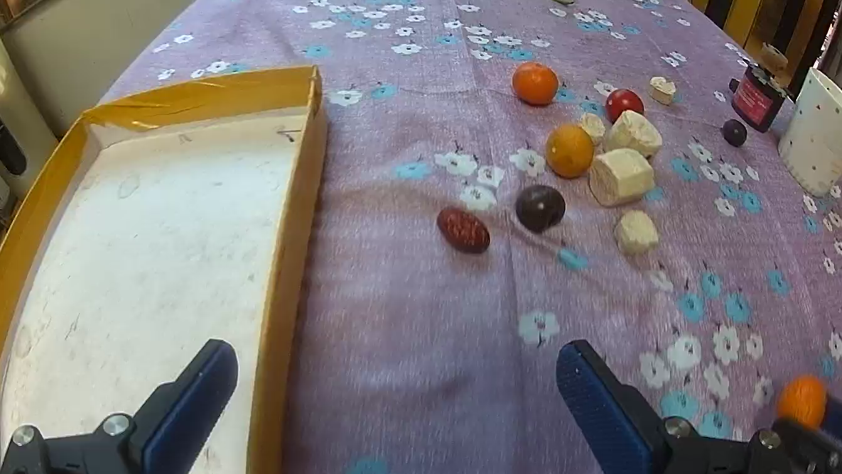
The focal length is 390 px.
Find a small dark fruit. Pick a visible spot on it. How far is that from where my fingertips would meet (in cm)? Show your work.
Where the fingertips would meet: at (394, 330), depth: about 13.1 cm
Small dark fruit: at (539, 204), depth: about 19.4 cm
Forward = object depth - fingertip depth = 19.4 - 13.1 = 6.3 cm
Right of the fingertips: about 7.6 cm
Down from the fingertips: about -4.8 cm
Distance = sqrt(forward^2 + right^2 + down^2) = sqrt(6.3^2 + 7.6^2 + (-4.8)^2) = 11.0 cm
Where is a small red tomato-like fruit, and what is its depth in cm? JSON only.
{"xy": [622, 99], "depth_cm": 24.3}
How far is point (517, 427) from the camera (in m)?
0.145
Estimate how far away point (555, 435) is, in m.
0.141
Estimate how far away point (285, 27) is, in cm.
37.3
